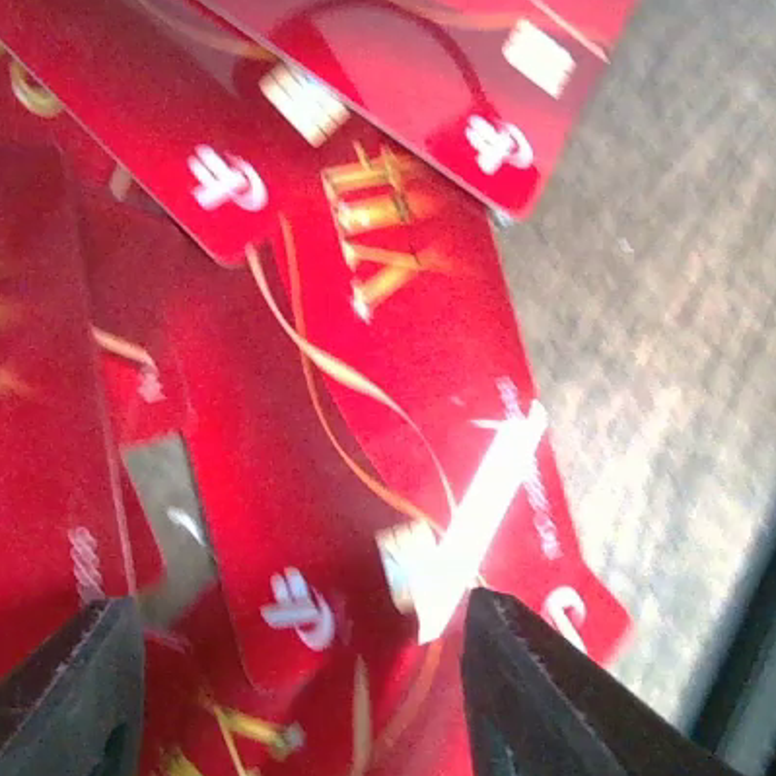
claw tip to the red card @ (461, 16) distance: 3.8in.
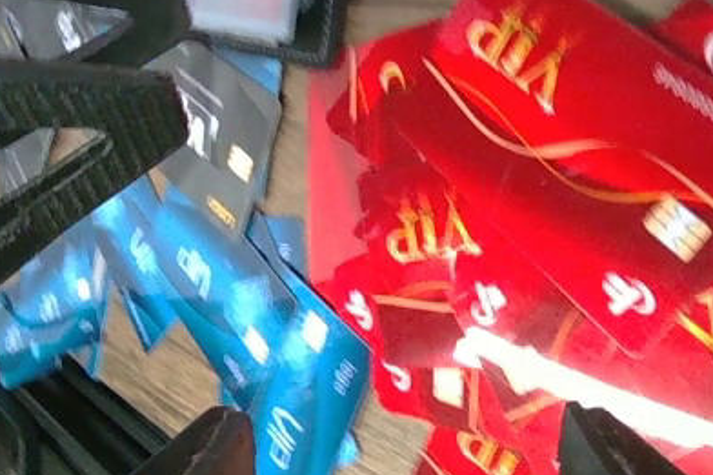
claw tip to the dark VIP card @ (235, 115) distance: 6.5in.
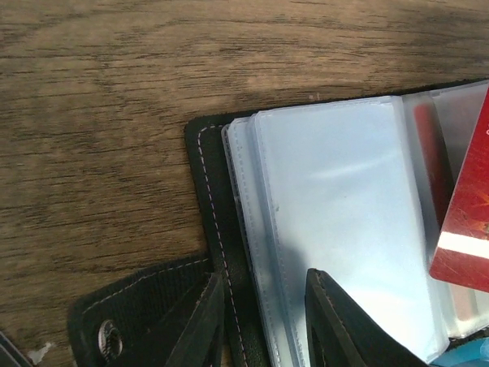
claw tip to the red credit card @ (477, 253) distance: 2.8in.
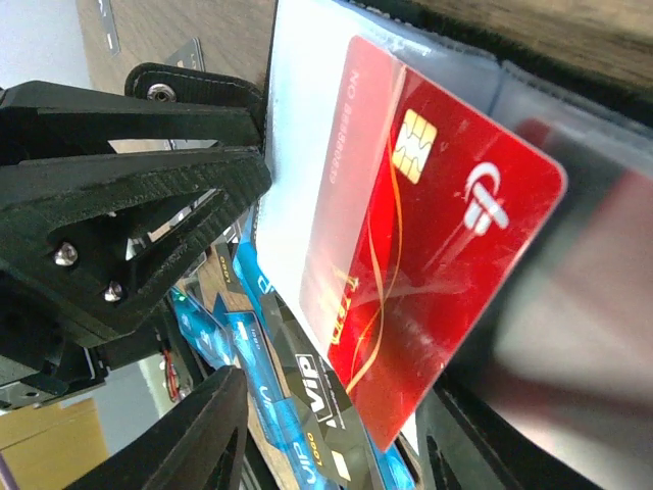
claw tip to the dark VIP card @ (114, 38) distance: 13.3in.
